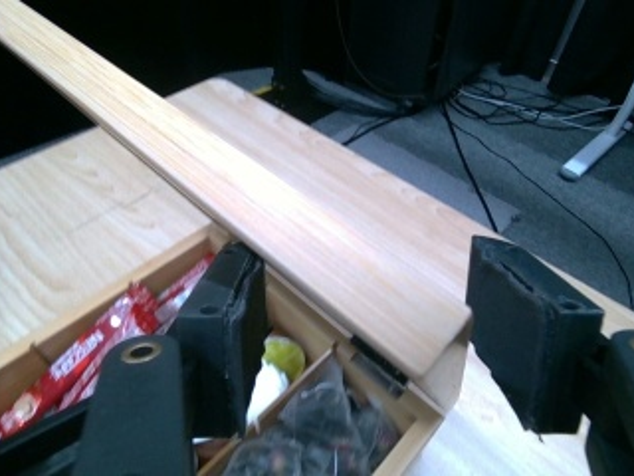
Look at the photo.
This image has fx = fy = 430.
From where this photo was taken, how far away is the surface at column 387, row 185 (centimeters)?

50.2

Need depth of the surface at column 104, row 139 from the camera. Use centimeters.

55.1

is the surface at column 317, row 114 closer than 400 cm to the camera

yep

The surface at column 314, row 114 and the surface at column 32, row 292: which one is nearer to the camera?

surface at column 32, row 292

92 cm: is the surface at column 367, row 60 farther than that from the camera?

yep

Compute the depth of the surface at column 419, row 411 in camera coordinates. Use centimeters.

25.5

